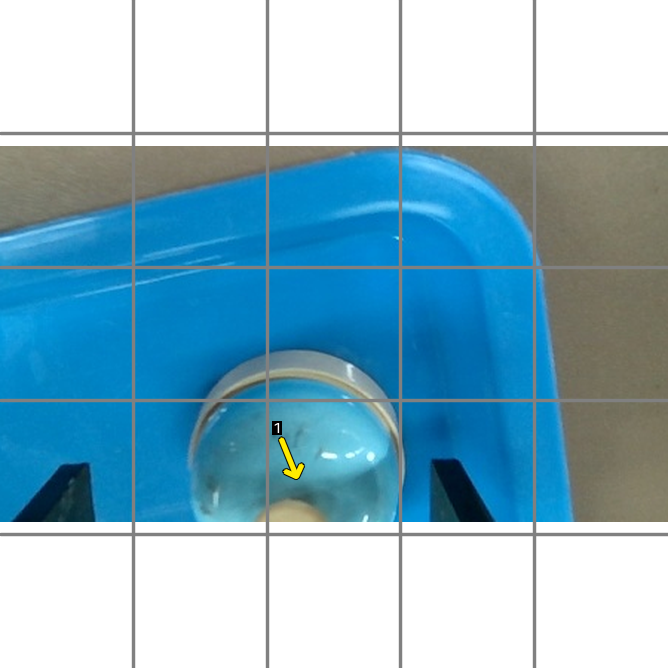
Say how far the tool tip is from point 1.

22mm

